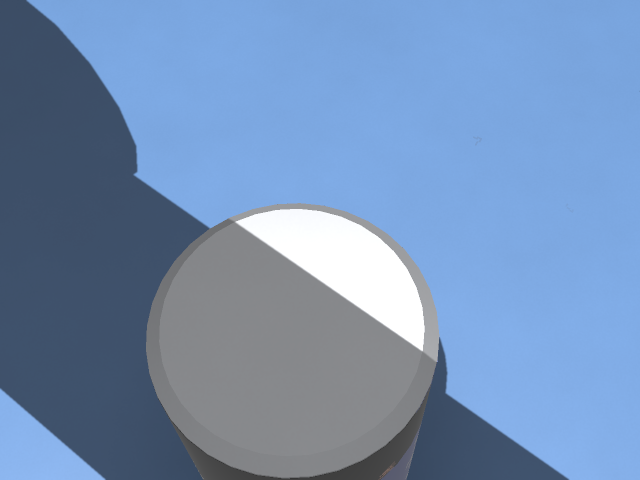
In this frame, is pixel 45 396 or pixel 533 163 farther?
pixel 533 163

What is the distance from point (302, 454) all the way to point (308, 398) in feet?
0.045

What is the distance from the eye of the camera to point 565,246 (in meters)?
0.366

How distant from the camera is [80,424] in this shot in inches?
13.27

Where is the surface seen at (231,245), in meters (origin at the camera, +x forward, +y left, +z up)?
(0.245, 0.023, -0.001)

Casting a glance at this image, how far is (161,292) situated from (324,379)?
0.048 metres

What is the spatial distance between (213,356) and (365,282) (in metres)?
0.042

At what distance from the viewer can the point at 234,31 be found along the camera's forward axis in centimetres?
41.8

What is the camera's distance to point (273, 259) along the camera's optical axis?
243 millimetres

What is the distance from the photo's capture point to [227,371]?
0.229 m

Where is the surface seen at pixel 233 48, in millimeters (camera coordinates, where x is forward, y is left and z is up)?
(414, 38, 84)

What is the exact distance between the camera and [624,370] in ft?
1.122

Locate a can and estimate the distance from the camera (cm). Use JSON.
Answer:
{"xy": [294, 347], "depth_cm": 23.2}

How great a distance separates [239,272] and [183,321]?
19 mm

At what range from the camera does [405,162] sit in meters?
0.385

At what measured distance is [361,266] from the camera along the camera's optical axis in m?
0.241

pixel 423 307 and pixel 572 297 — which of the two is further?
pixel 572 297

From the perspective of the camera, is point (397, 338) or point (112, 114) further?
point (112, 114)
